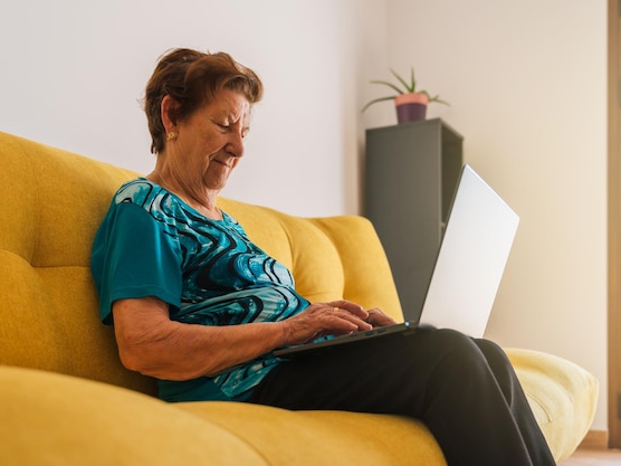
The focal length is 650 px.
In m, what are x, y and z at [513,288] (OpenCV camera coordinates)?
(0.98, 0.27, 3.11)

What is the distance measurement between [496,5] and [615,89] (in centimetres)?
73

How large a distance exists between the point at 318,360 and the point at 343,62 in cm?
219

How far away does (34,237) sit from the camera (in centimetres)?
106

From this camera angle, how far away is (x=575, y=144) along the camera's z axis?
3027mm

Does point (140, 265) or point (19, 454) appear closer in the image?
point (19, 454)

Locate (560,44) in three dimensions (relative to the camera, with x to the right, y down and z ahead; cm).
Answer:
(120, -90, 307)

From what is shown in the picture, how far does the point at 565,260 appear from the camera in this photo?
119 inches

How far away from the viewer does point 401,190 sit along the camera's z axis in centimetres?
304

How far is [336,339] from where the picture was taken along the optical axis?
102 cm

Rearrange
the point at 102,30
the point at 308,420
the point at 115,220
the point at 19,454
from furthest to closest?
the point at 102,30
the point at 115,220
the point at 308,420
the point at 19,454

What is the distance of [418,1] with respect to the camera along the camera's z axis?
3433 millimetres

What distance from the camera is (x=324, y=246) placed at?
2.02 meters

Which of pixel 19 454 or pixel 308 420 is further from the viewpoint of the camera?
pixel 308 420

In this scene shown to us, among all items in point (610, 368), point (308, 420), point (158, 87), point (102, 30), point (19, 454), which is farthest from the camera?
point (610, 368)

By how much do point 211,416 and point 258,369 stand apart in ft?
1.03

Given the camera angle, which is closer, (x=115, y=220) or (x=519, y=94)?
(x=115, y=220)

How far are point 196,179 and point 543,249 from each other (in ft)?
7.25

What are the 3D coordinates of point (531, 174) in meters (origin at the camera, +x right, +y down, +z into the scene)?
(1.07, -0.28, 3.11)

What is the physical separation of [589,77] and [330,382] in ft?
8.28

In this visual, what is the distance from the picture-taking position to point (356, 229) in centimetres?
227

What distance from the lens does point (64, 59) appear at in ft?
4.86

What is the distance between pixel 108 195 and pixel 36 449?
0.81 meters
